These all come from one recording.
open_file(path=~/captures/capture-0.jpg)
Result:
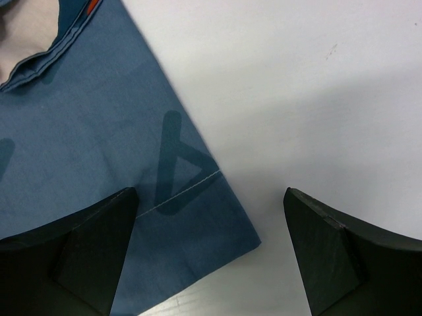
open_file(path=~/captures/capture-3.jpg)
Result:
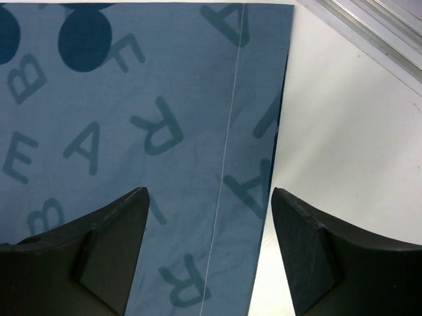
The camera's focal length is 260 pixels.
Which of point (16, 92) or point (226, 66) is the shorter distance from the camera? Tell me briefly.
Point (226, 66) is the nearer one.
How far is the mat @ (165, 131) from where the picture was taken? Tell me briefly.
The camera is 27.6 centimetres from the mat @ (165, 131).
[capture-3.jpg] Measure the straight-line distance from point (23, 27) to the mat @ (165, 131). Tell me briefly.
~22.4 centimetres
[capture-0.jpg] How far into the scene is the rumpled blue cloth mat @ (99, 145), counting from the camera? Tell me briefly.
It's about 15.4 centimetres away.
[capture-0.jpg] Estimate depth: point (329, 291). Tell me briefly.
That's 9.0 centimetres.
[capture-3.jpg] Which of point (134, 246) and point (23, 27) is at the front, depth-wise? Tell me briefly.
Point (134, 246) is nearer the lens.
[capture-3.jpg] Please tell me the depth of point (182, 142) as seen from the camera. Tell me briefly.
About 27.3 centimetres.
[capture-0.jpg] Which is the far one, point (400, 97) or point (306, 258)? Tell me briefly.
Point (400, 97), I'd say.
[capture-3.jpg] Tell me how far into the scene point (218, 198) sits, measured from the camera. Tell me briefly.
26.7 centimetres or so.
